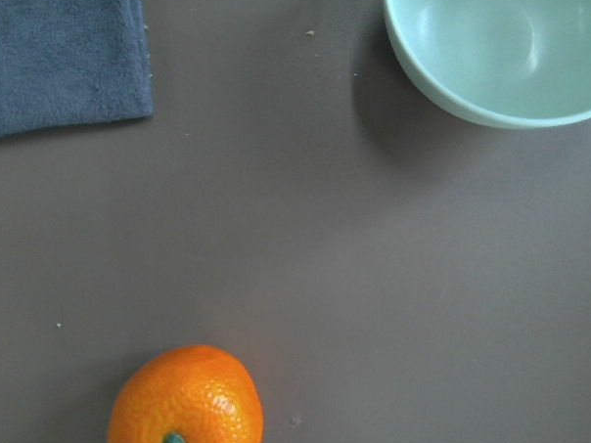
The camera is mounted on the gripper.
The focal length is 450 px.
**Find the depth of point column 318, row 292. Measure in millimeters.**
255

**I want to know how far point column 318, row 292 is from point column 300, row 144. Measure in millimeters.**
85

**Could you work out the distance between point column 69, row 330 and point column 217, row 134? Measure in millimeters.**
139

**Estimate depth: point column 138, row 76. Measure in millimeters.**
249

